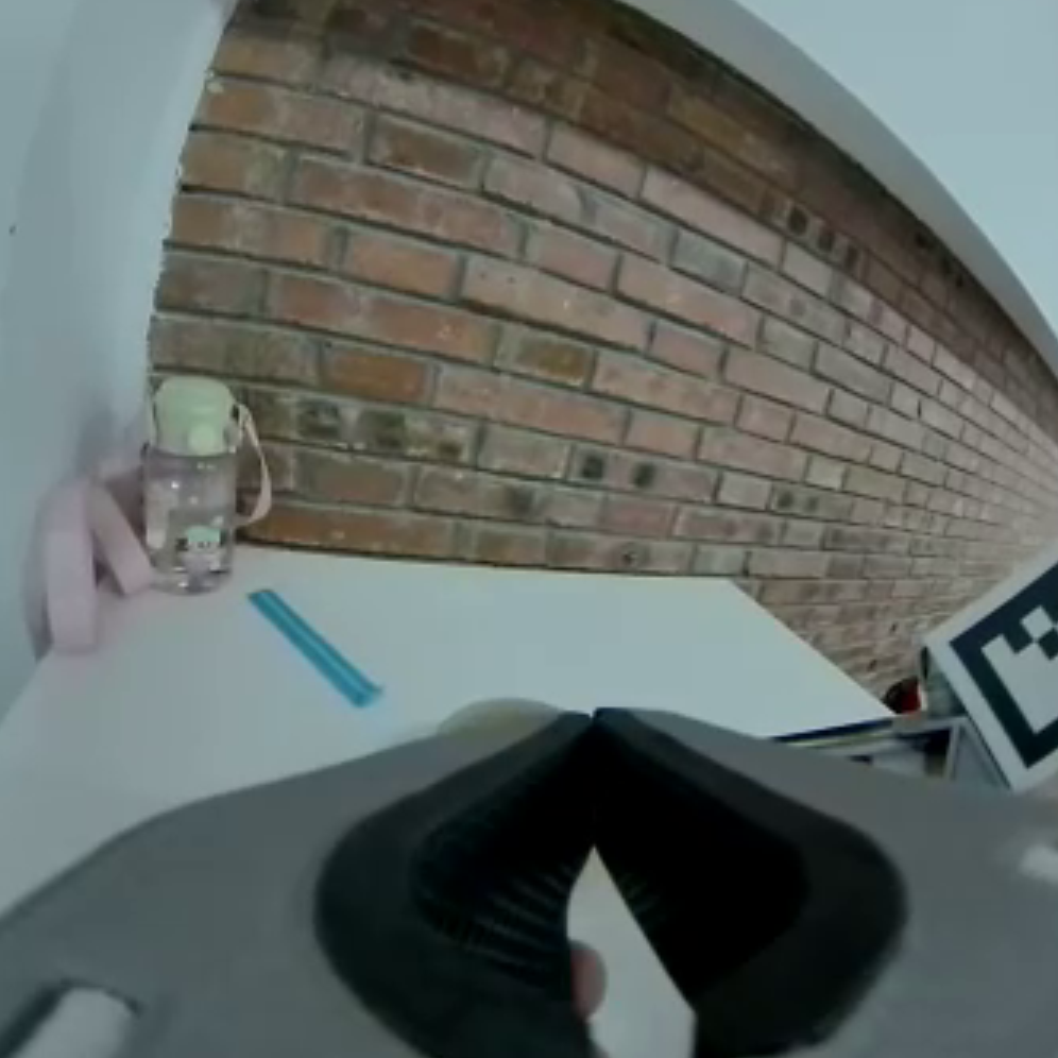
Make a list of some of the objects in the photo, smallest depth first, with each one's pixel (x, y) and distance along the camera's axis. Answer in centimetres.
1. clear water bottle: [189, 460]; 32.7 cm
2. blue ruler: [275, 610]; 38.3 cm

